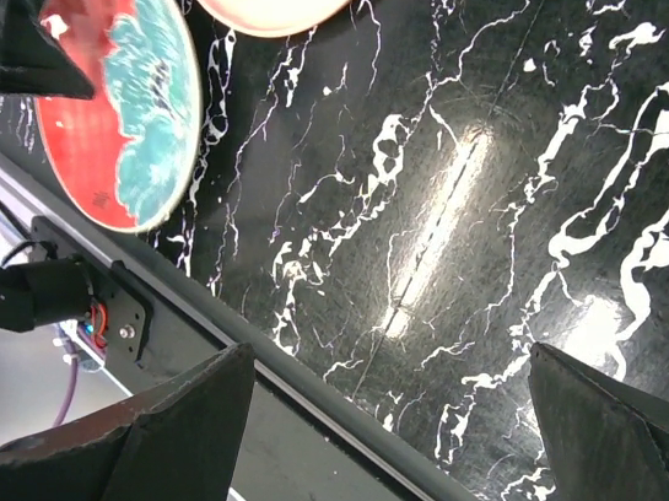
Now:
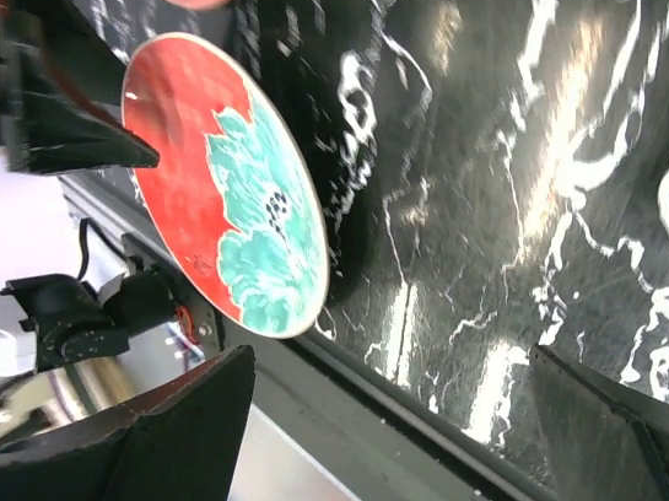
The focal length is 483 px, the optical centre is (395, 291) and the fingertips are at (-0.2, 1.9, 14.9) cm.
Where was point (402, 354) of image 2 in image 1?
[367, 374]
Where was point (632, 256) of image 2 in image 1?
[595, 308]
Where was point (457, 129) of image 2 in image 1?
[475, 192]
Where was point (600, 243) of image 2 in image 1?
[573, 297]
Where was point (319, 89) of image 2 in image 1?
[354, 132]
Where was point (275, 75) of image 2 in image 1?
[309, 109]
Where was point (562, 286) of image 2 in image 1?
[537, 326]
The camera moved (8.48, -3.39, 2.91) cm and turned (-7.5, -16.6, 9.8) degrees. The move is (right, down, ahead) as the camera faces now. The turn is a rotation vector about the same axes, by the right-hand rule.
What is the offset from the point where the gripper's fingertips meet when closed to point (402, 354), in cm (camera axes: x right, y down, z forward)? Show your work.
Same point in image 1: (367, 374)
Lens distortion: small
Corrected for the turn = (367, 374) rotated by (7.5, 16.6, -9.8) degrees = (517, 303)
Disparity in x = 517 − 402 = 115 px
Pixels from centre = 517 − 395 = 122 px
Depth = (focal length × move right − pixels from centre × move ahead) / disparity = (483 × 8.48 − 122 × 2.91) / 115 = (4095.84 − 355.02) / 115 = 3740.82 / 115 = 32.5 cm
Right of the camera = (x − centre x) × depth / focal length = (402 − 395) × 32.5 / 483 = 0.5 cm
Down from the camera = (y − centre y) × depth / focal length = (354 − 291) × 32.5 / 483 = 4.2 cm
Offset = (right, down, depth) − fingertips = (0.5, 4.2, 32.5) − (-0.2, 1.9, 14.9) = (0.7, 2.3, 17.6) cm
Between the fingers? no
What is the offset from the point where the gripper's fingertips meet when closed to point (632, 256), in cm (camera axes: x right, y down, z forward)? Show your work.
Same point in image 1: (595, 308)
Lens distortion: small
Corrected for the turn = (595, 308) rotated by (7.5, 16.6, -9.8) degrees = (784, 187)
Disparity in x = 784 − 632 = 152 px
Pixels from centre = 784 − 395 = 389 px
Depth = (focal length × move right − pixels from centre × move ahead) / disparity = (483 × 8.48 − 389 × 2.91) / 152 = (4095.84 − 1131.99) / 152 = 2963.85 / 152 = 19.5 cm
Right of the camera = (x − centre x) × depth / focal length = (632 − 395) × 19.5 / 483 = 9.6 cm
Down from the camera = (y − centre y) × depth / focal length = (256 − 291) × 19.5 / 483 = -1.4 cm
Offset = (right, down, depth) − fingertips = (9.6, -1.4, 19.5) − (-0.2, 1.9, 14.9) = (9.8, -3.3, 4.6) cm
Between the fingers? no
